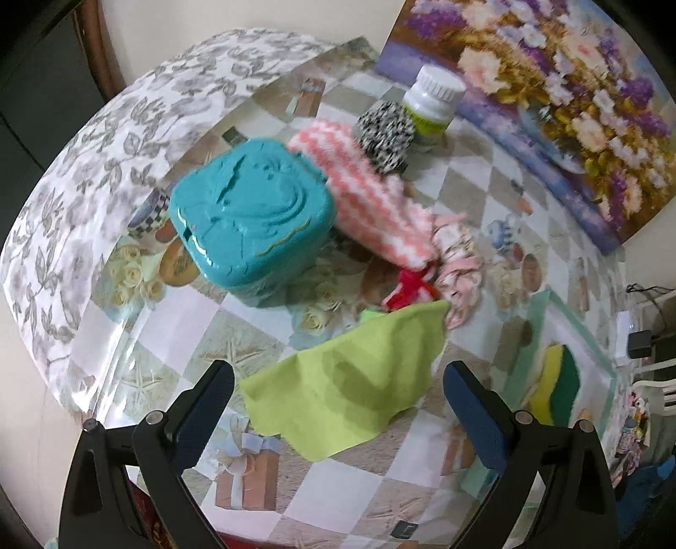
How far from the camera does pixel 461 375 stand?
0.092m

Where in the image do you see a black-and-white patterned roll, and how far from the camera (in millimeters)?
[387,135], 219 millimeters

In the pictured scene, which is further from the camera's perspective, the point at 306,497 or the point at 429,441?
the point at 429,441

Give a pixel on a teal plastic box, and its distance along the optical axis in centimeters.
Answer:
(249, 216), 11.8 centimeters

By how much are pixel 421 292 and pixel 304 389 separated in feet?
0.376

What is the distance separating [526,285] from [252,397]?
0.307 metres

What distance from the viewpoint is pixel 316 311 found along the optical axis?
201 millimetres

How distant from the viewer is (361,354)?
171mm

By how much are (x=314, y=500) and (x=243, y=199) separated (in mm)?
219

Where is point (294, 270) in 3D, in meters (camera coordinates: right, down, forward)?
(-0.028, -0.012, 0.168)

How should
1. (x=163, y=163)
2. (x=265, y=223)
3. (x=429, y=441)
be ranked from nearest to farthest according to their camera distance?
(x=265, y=223) → (x=429, y=441) → (x=163, y=163)

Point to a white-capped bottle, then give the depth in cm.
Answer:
(433, 101), 19.3 cm

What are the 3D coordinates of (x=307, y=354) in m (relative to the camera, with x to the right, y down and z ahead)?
(-0.021, 0.047, 0.182)

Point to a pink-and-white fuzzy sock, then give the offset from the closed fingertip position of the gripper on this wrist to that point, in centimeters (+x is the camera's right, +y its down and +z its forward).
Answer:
(372, 203), offset (3.1, -10.9, 8.2)

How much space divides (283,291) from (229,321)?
4.9cm

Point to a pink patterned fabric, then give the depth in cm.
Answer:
[461, 266], 19.6 cm

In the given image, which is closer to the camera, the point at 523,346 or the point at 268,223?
the point at 268,223

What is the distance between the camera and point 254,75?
0.268 meters

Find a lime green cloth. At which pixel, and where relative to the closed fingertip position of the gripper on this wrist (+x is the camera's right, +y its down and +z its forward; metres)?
[347, 380], offset (0.007, 0.027, 0.038)

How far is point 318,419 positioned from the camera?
6.77 inches

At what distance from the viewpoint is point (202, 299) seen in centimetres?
18.7

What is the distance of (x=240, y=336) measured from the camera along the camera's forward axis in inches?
7.32

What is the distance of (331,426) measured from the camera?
6.63 inches
